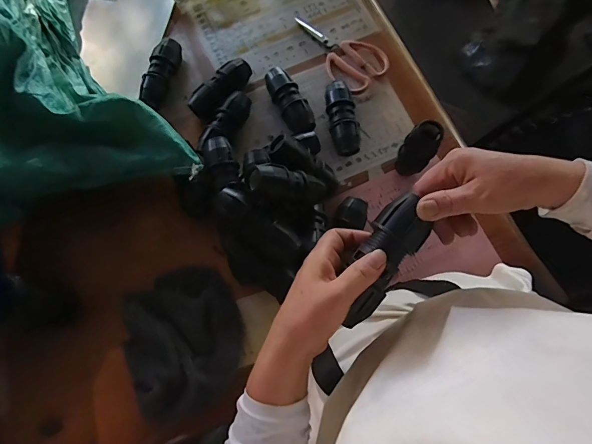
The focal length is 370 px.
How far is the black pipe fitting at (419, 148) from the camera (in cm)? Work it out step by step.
Edge pixels: (436, 121), (400, 175)
Physical size ≈ 9.4 cm
Size in pixels = √((436 − 400)² + (175 − 121)²) = 65 px
Distance from the camera = focal length × physical size / size in pixels = 370 × 9.4 / 65 = 53.5 cm
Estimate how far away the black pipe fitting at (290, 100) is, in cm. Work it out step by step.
Edge pixels: (272, 67), (308, 132)
Physical size ≈ 11.9 cm
Size in pixels = √((308 − 272)² + (132 − 67)²) = 74 px
Distance from the camera = focal length × physical size / size in pixels = 370 × 11.9 / 74 = 59.5 cm
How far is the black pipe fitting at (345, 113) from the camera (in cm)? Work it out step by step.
Edge pixels: (335, 80), (350, 156)
Physical size ≈ 12.1 cm
Size in pixels = √((350 − 335)² + (156 − 80)²) = 77 px
Distance from the camera = focal length × physical size / size in pixels = 370 × 12.1 / 77 = 58.1 cm
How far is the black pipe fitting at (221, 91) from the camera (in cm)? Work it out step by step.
Edge pixels: (194, 113), (247, 62)
Physical size ≈ 11.9 cm
Size in pixels = √((247 − 194)² + (113 − 62)²) = 74 px
Distance from the camera = focal length × physical size / size in pixels = 370 × 11.9 / 74 = 59.5 cm
